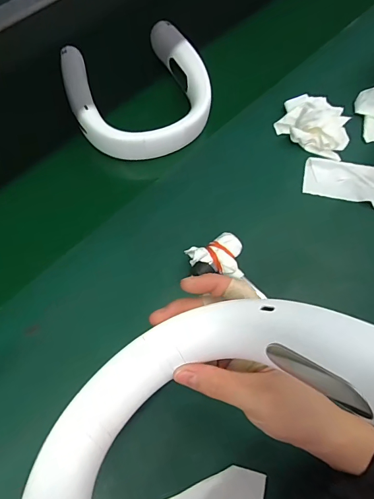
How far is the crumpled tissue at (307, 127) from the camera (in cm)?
48.4
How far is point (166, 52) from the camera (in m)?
0.48
